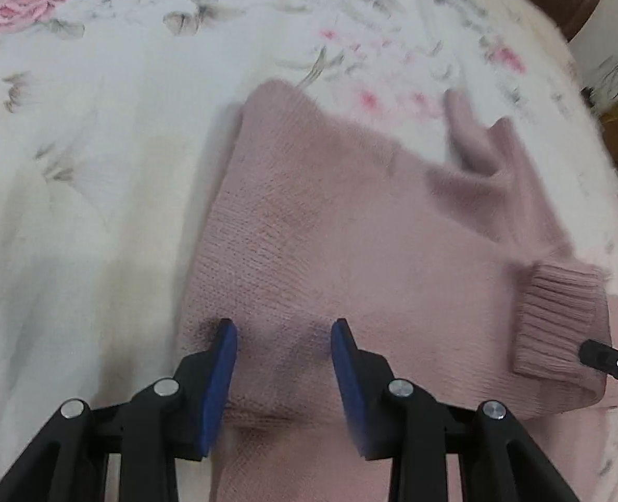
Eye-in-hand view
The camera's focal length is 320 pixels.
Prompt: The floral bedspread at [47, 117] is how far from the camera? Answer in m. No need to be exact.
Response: 0.11 m

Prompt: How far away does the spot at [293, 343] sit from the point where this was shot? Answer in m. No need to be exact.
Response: 0.13 m

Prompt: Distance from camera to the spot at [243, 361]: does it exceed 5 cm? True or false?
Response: True

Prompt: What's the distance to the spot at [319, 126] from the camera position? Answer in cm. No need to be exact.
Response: 15 cm

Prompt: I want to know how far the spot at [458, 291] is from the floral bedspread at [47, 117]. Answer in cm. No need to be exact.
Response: 26 cm

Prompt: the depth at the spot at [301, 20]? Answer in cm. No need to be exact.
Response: 23 cm

